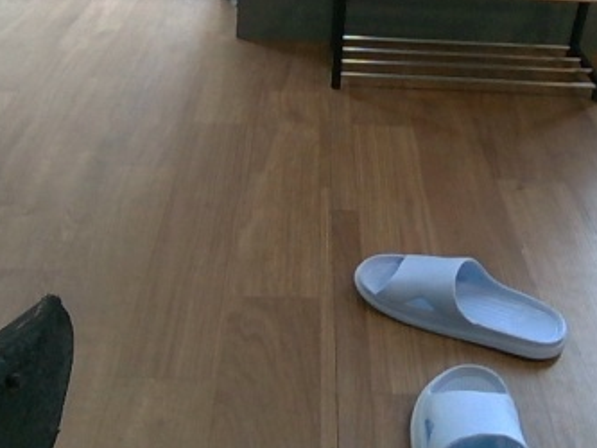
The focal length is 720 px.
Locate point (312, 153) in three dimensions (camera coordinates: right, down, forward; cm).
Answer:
(2.2, -11.2, 111.8)

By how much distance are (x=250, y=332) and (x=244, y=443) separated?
0.141 metres

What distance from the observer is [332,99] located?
1278 millimetres

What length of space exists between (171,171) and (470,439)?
0.607 meters

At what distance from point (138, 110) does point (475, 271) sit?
67.8 centimetres

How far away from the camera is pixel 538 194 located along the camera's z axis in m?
1.036

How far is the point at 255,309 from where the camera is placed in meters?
0.831

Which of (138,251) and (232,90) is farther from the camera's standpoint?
(232,90)

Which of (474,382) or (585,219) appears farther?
(585,219)

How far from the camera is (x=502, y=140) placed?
3.825 ft

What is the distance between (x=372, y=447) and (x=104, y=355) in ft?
0.966

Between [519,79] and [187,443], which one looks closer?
[187,443]

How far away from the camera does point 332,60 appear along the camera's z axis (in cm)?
135.8

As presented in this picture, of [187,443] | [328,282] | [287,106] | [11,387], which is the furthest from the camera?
[287,106]

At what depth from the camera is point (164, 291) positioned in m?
0.853

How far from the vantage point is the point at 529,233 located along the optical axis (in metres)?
0.957

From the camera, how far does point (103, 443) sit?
0.685 metres

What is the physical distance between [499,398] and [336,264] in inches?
11.03

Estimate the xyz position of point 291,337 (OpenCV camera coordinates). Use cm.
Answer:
(-0.8, 12.4, 79.8)

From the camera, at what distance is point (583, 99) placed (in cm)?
130.2

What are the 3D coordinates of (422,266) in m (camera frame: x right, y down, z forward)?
(0.141, 0.047, 0.825)

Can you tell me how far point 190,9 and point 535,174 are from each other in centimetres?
95.7

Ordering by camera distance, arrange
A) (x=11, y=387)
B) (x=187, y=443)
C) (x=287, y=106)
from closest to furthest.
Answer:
(x=11, y=387), (x=187, y=443), (x=287, y=106)
